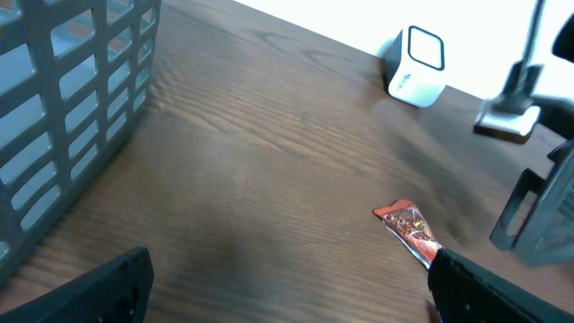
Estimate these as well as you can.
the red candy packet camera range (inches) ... 12.6
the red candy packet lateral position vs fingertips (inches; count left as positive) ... -4.9
